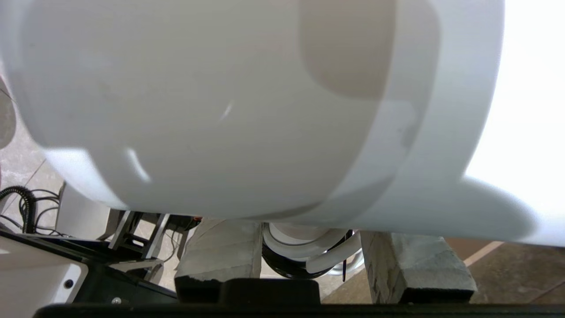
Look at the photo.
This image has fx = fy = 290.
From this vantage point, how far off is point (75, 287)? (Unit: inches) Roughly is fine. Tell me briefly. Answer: 14 inches from the camera.
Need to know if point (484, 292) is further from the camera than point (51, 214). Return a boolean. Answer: false
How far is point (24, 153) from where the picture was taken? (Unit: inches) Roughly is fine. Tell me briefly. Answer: Maybe 37 inches.
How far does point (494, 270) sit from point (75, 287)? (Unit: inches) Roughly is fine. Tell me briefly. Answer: About 34 inches.
